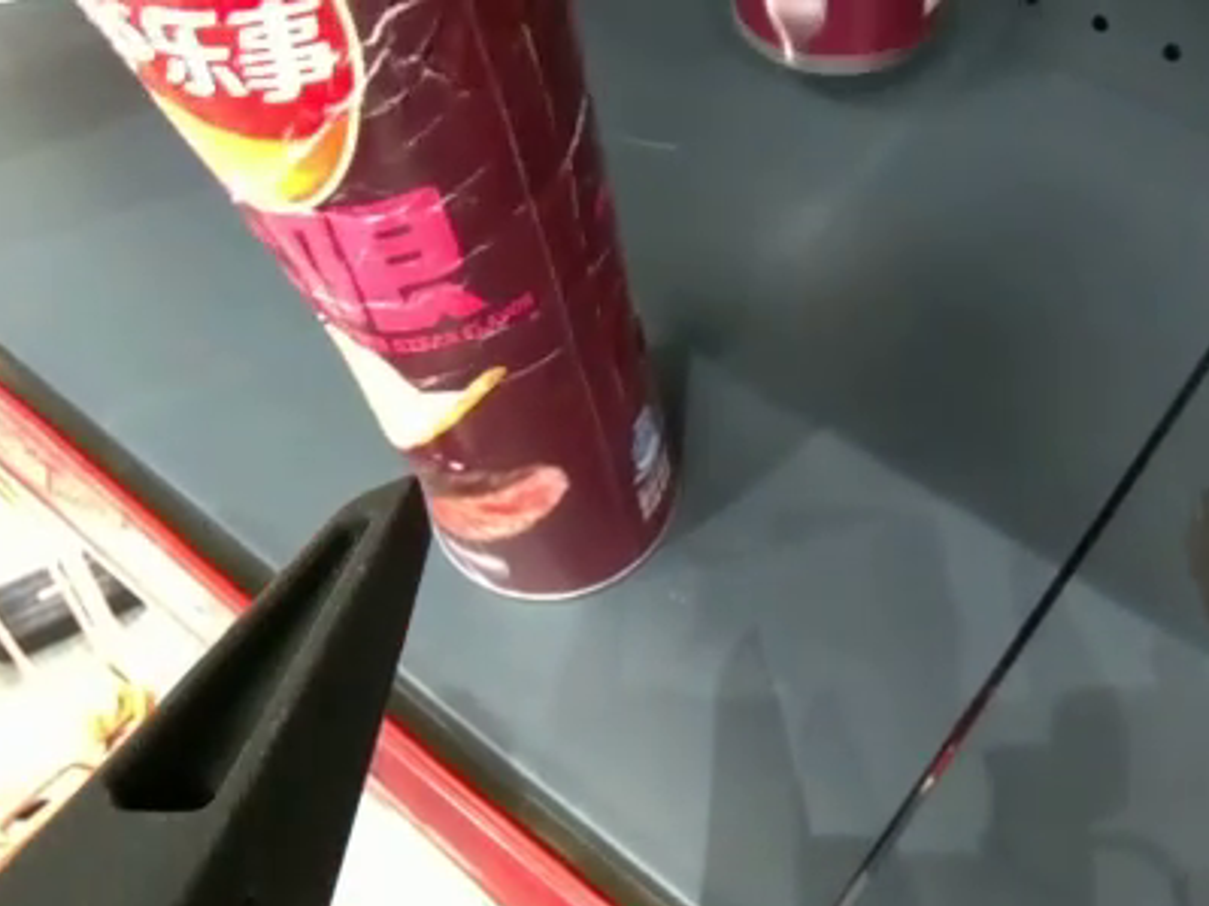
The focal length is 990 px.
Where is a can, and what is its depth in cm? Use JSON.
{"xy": [380, 119], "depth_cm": 12.7}
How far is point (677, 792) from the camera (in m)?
0.249
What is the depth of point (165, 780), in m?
0.079
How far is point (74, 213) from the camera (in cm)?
36.5
